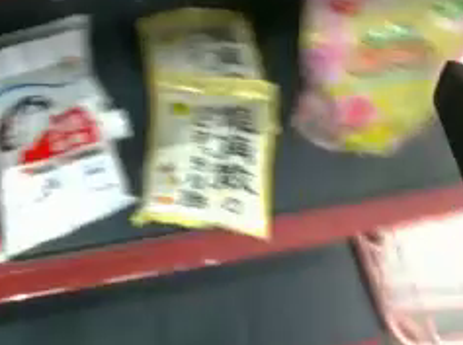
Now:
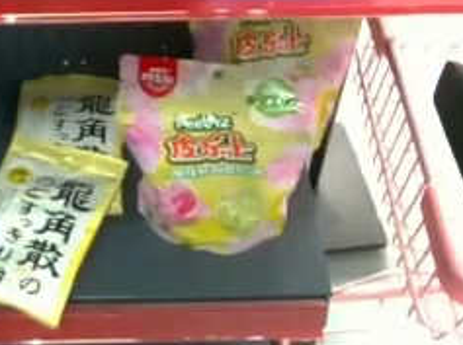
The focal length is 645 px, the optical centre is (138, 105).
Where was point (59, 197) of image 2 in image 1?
[225, 123]
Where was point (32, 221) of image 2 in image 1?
[210, 148]
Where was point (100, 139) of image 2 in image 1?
[237, 65]
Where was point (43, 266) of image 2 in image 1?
[238, 186]
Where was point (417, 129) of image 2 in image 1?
out of view
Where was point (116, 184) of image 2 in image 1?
[267, 104]
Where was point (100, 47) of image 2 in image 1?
out of view
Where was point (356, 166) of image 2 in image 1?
hidden
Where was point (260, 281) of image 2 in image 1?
[418, 172]
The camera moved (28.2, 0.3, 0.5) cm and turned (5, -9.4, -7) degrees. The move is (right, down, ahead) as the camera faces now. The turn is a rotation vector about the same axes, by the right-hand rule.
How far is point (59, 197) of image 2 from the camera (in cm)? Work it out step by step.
Match in image 1: (225, 123)
Lens distortion: small
Corrected for the turn = (225, 123) rotated by (-5, 9.4, 7) degrees = (330, 199)
Shift in x = 330 - 59 = 271 px
Pixels from centre = 330 - 138 = 192 px
Depth = (focal length * move right - pixels from centre * move ahead) / shift = (645 * 28.2 - 192 * 0.5) / 271 = (18189 - 96) / 271 = 18093 / 271 = 66.8 cm
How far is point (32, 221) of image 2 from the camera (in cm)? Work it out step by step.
Match in image 1: (210, 148)
Lens distortion: small
Corrected for the turn = (210, 148) rotated by (-5, 9.4, 7) degrees = (312, 223)
Shift in x = 312 - 32 = 280 px
Pixels from centre = 312 - 138 = 174 px
Depth = (focal length * move right - pixels from centre * move ahead) / shift = (645 * 28.2 - 174 * 0.5) / 280 = (18189 - 87) / 280 = 18102 / 280 = 64.7 cm
